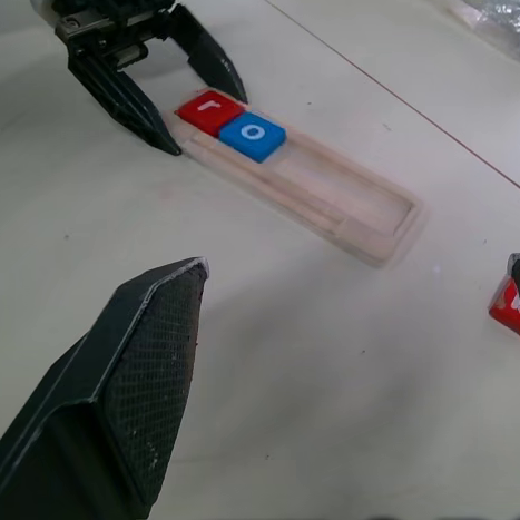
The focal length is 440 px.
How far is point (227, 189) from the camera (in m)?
0.246
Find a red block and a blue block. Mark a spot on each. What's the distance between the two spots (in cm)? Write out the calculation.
Red block: pixel (209, 113), depth ≈ 27.1 cm
Blue block: pixel (254, 136), depth ≈ 26.5 cm
Offset in the image plane ≈ 3.3 cm
Depth offset = 27.1 - 26.5 = 0.6 cm
Straight-line distance = sqrt(offset in the image plane^2 + depth offset^2) = sqrt(3.3^2 + 0.6^2) = 3.4 cm
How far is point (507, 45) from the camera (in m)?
0.404
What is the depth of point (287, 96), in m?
0.304
